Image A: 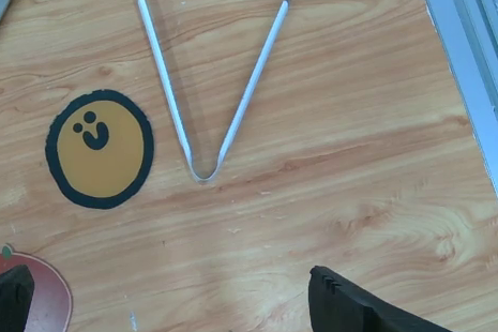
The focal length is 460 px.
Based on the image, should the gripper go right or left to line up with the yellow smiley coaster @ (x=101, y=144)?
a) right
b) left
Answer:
b
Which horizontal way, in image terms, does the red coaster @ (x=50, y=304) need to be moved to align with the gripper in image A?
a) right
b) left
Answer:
a
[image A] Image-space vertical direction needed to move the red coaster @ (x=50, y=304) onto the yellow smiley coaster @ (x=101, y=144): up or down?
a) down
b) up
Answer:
b
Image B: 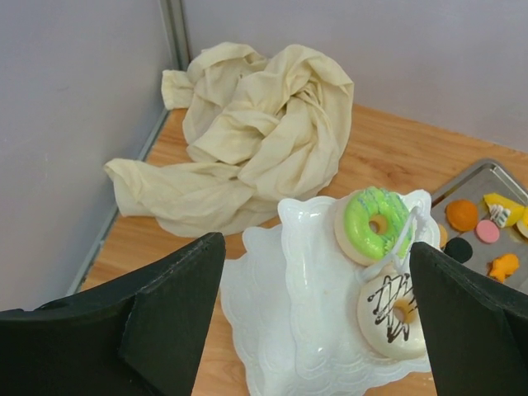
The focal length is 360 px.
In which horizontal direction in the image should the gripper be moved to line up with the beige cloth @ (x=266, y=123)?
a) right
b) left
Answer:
b
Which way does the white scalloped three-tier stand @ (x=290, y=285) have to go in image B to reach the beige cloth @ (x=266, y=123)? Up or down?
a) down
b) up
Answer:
b
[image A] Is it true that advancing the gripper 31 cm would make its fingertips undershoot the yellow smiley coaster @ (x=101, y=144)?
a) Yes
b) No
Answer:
b
